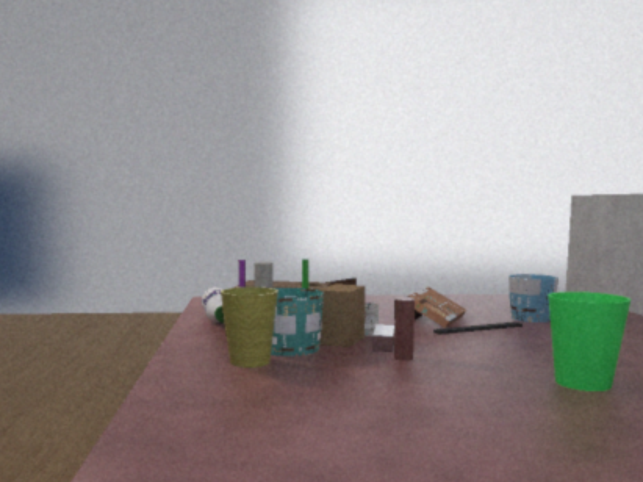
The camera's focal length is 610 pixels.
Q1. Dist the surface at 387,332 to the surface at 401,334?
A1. ~3 inches.

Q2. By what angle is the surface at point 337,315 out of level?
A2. ~90°.

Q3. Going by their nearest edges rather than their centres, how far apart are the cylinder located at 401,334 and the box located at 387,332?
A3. ~1 inch.

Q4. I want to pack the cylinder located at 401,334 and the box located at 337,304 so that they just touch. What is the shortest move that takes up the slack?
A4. ~3 inches.

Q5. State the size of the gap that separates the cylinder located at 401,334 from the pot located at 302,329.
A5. ~4 inches.

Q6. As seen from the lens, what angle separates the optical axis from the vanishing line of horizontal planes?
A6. ~4°.

